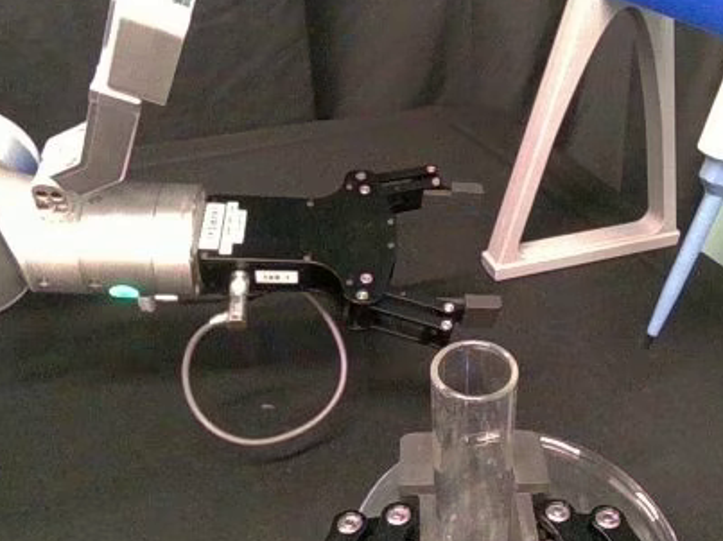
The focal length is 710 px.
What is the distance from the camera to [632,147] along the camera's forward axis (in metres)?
0.86

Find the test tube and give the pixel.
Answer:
[472,423]

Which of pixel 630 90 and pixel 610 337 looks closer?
pixel 610 337

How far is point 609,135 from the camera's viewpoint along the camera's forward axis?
858 millimetres

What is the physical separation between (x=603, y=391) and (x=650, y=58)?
0.23 meters

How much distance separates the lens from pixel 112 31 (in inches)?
9.62

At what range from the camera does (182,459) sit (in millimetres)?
390

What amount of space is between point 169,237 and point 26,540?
0.16 meters

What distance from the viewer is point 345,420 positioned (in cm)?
40.9

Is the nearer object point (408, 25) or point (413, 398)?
point (413, 398)

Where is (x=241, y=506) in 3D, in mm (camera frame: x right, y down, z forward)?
(-59, 118, 364)

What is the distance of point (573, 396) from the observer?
0.42 meters

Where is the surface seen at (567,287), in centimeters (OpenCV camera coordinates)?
(15.3, 1.3, 51.5)

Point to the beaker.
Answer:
(632, 493)

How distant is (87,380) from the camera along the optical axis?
0.45 m

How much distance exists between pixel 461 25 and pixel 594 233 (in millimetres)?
333

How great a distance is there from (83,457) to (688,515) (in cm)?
31.9

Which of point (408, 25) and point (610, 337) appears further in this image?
point (408, 25)

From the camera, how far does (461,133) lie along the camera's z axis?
75.4 centimetres
